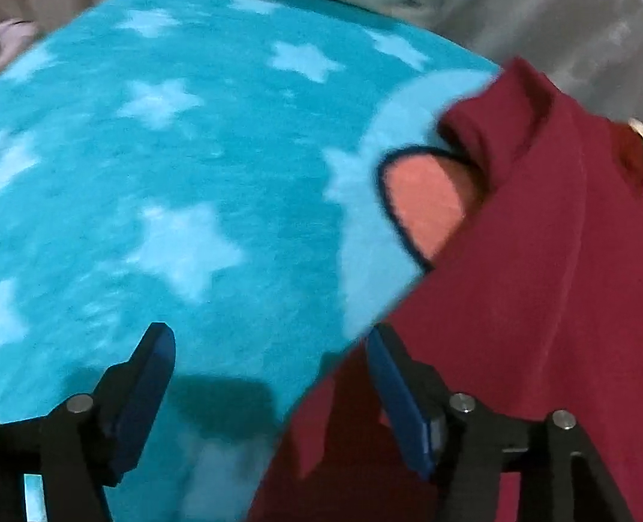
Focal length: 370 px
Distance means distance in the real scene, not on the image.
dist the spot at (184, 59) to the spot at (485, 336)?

about 265 mm

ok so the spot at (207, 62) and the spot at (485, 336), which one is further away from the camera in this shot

the spot at (207, 62)

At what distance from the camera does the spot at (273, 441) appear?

about 139 mm

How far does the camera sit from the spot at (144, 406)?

about 80 mm

